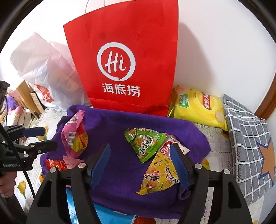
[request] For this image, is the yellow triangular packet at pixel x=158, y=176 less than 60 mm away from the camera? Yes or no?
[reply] no
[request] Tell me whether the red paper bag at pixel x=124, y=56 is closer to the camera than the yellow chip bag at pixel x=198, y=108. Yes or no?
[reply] yes
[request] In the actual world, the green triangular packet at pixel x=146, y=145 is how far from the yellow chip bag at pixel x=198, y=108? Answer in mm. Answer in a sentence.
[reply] The distance separating the green triangular packet at pixel x=146, y=145 and the yellow chip bag at pixel x=198, y=108 is roughly 164 mm.
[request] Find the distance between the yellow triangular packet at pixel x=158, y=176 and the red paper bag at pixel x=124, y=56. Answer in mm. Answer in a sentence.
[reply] A straight line from the yellow triangular packet at pixel x=158, y=176 to the red paper bag at pixel x=124, y=56 would be 206 mm long.
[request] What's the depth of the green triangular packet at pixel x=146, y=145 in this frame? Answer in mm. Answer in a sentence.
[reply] The camera sees the green triangular packet at pixel x=146, y=145 at a depth of 197 mm.
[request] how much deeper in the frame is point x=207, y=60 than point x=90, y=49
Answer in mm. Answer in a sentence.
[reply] The distance from the camera to point x=207, y=60 exceeds that to point x=90, y=49 by 57 mm.
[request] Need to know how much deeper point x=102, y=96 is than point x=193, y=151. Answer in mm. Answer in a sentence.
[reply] The depth offset of point x=102, y=96 relative to point x=193, y=151 is 76 mm.
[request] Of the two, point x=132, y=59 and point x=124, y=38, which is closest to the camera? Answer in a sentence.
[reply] Of point x=124, y=38 and point x=132, y=59, the one nearer the lens is point x=124, y=38.
